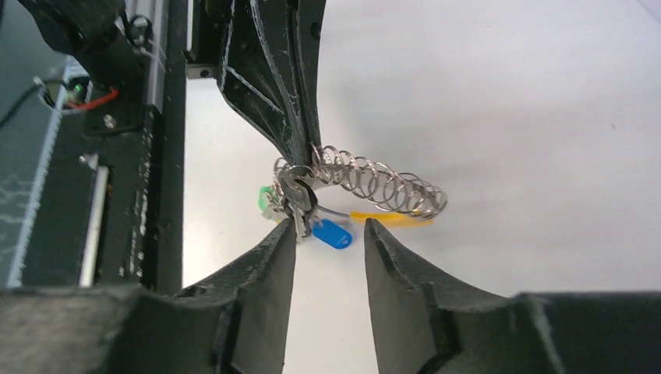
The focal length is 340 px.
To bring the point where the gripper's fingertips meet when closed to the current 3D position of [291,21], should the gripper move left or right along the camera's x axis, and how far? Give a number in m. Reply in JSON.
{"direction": "left", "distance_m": 0.021}

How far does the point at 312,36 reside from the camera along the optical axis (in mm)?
193

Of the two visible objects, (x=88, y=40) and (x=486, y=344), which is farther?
(x=88, y=40)

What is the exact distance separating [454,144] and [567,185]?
0.131 metres

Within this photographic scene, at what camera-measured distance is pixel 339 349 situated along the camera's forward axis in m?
0.299

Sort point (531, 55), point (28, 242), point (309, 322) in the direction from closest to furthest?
point (309, 322)
point (28, 242)
point (531, 55)

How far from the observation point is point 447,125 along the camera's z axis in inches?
16.34

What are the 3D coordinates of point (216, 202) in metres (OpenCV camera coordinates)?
(-0.130, 0.016, 0.370)

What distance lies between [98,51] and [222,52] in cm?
29.3

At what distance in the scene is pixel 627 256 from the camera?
33.4 cm

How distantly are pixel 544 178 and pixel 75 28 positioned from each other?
1.746 ft

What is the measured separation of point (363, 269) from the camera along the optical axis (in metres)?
0.332

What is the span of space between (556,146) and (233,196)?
15.10 inches

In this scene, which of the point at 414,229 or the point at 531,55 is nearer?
the point at 414,229

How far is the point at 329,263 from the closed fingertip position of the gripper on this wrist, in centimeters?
19.5

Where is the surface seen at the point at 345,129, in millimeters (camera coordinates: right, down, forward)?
(15, -71, 414)

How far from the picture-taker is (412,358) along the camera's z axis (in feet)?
0.214

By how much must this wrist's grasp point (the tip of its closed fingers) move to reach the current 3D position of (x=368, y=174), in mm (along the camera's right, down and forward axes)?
(20, -24, 28)

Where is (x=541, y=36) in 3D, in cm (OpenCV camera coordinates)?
(30.7, -22.3, 48.9)

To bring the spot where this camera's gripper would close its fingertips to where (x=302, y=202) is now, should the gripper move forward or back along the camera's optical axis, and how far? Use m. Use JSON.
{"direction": "forward", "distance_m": 0.065}

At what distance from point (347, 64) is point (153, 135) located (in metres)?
0.272

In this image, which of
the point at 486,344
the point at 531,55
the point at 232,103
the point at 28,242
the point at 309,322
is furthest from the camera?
the point at 531,55

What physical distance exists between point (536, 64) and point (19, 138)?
2.238ft

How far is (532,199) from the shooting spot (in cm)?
36.6

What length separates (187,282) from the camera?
1.081 feet

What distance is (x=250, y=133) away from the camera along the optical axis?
0.413m

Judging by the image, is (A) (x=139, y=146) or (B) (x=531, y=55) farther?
(B) (x=531, y=55)
